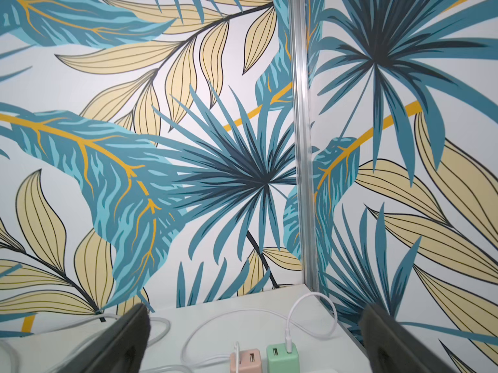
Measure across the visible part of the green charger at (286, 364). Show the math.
Actual size ≈ 4.1 cm
Edge pixels: (267, 366), (299, 364)
Size in pixels = √((299 - 267)² + (366 - 364)²) = 32 px
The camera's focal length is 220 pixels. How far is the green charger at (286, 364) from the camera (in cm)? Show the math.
Distance = focal length · actual size / size in pixels = 220 · 4.1 / 32 = 28.2 cm
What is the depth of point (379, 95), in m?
0.347
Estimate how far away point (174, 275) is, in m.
0.560
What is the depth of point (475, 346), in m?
0.249
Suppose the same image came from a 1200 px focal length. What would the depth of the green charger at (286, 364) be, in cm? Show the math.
Distance = focal length · actual size / size in pixels = 1200 · 4.1 / 32 = 153.8 cm
